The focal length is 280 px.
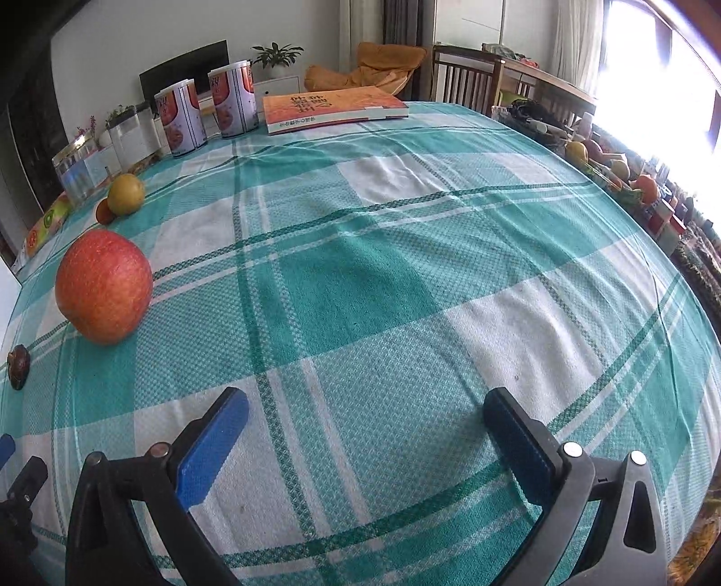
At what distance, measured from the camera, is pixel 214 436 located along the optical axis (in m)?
0.078

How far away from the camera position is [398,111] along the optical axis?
1.062ft

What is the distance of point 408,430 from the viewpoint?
10.3 cm

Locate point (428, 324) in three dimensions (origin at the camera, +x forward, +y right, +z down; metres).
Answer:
(0.132, 0.031, 0.007)

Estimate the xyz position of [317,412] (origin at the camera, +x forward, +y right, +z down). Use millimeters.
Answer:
(108, -20, 42)

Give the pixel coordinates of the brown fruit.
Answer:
(18, 366)

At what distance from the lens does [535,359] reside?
0.392 ft

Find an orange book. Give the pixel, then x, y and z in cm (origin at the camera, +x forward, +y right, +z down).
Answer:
(334, 109), at (30.4, -4.2, -27.3)

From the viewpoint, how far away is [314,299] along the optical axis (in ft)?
0.467

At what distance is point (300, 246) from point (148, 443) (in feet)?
0.469

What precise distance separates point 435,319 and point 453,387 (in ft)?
0.117

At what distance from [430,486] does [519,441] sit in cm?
3.8

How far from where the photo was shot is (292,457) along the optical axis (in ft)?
0.316

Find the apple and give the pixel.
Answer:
(104,292)

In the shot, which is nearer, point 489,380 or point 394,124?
point 489,380

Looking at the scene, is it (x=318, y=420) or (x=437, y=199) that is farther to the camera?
(x=437, y=199)

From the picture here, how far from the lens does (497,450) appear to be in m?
0.095

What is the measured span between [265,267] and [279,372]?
0.226 feet

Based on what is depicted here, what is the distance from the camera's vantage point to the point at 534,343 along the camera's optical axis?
0.125 meters

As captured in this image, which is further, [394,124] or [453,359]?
[394,124]

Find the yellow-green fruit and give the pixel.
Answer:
(126, 194)
